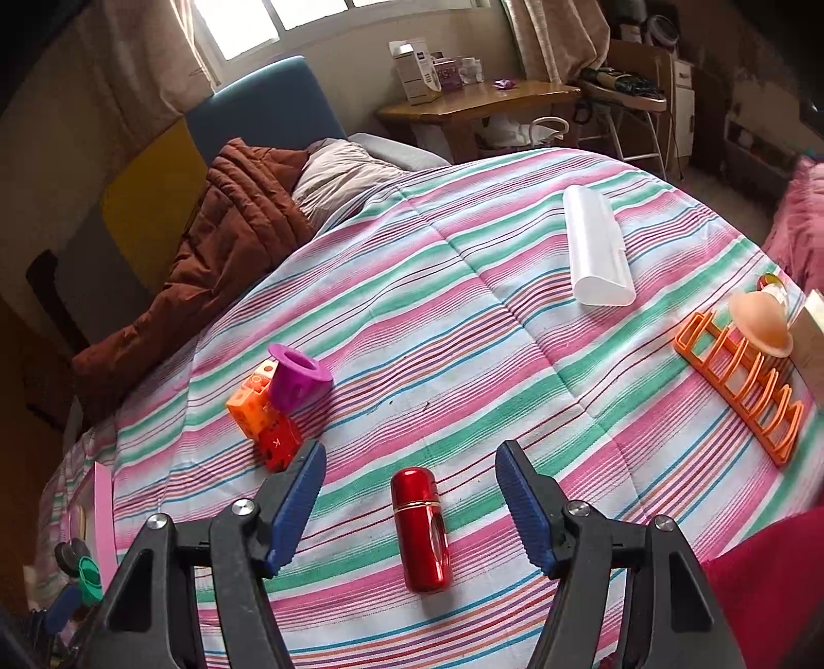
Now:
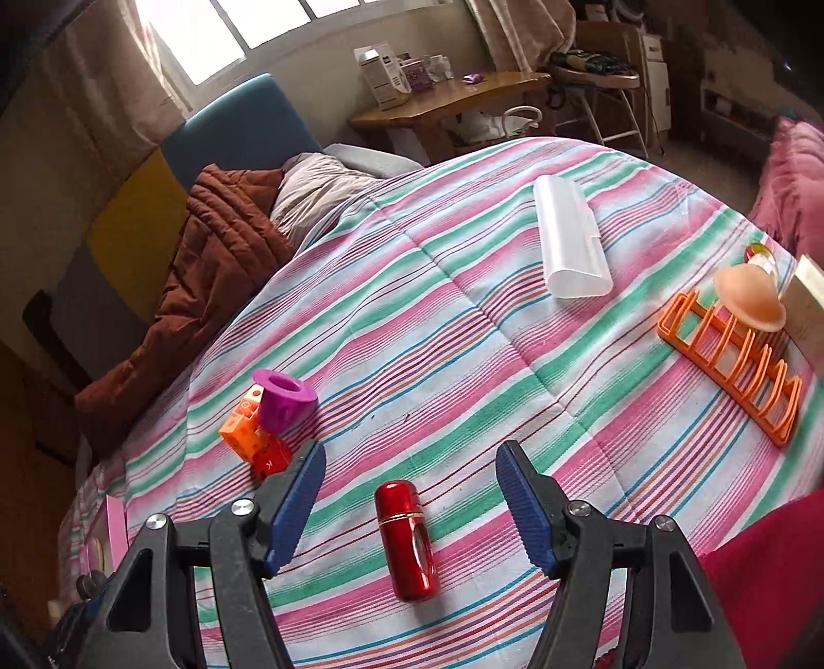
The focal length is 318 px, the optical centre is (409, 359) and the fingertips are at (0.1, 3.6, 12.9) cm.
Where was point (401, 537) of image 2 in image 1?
[417, 525]
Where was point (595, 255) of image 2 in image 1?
[621, 267]
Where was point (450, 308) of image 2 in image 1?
[476, 303]
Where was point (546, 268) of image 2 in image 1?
[573, 274]
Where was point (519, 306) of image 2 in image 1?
[544, 307]
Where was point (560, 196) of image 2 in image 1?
[589, 207]
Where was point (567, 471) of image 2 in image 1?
[586, 469]
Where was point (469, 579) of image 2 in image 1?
[482, 573]
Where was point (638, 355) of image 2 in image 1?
[656, 365]
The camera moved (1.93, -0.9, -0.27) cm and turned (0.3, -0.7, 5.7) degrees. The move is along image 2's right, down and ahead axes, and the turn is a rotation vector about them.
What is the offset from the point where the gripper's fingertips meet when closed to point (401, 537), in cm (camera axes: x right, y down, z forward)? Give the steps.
Same point in image 1: (417, 525)
Lens distortion: too large to triangulate
Depth ≈ 15.0 cm
Right of the camera ≈ -0.4 cm
Down from the camera ≈ 9.4 cm
From the fingertips = (right, down, depth) − fingertips = (-0.4, 9.4, 15.0) − (0.1, 3.6, 12.9) = (-0.5, 5.8, 2.1) cm
Between the fingers? no
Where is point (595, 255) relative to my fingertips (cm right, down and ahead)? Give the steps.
Same point in image 1: (621, 267)
Lens distortion: too large to triangulate
Depth ≈ 20.4 cm
Right of the camera ≈ 14.3 cm
Down from the camera ≈ -8.0 cm
From the fingertips = (right, down, depth) − fingertips = (14.3, -8.0, 20.4) − (0.1, 3.6, 12.9) = (14.2, -11.6, 7.5) cm
Between the fingers? no
